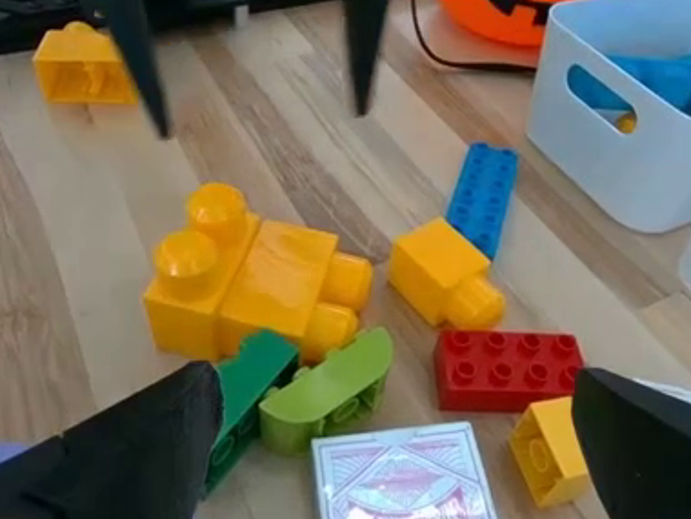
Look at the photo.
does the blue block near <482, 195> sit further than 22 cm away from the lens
Yes
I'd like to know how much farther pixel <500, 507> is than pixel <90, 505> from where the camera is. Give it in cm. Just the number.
17.4
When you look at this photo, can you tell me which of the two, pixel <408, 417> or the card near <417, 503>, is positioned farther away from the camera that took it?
pixel <408, 417>
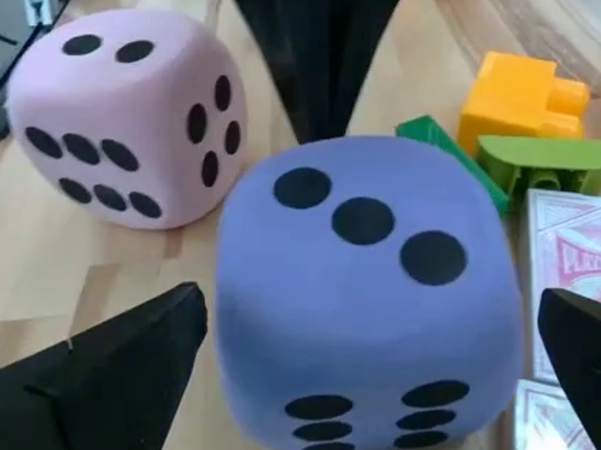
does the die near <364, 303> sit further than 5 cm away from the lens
Yes
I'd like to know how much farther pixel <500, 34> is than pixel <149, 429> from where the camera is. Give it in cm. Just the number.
24.2
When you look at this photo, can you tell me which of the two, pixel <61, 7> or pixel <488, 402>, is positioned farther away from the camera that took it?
pixel <61, 7>
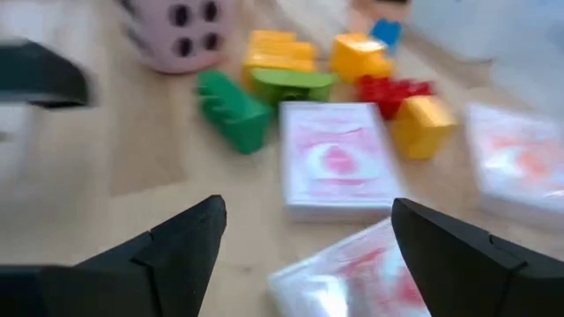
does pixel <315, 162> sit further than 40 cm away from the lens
No
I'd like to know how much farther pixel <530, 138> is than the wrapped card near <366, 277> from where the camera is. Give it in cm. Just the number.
7.6
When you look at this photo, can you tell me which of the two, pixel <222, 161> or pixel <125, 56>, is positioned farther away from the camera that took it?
pixel <125, 56>
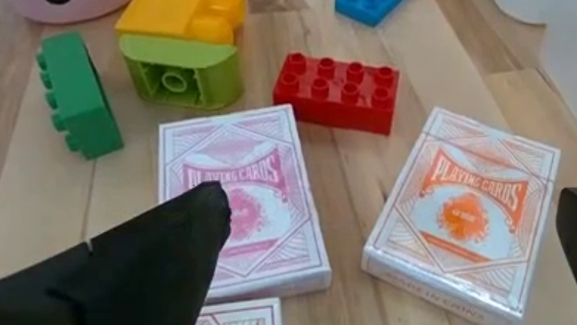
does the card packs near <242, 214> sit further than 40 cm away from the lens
No
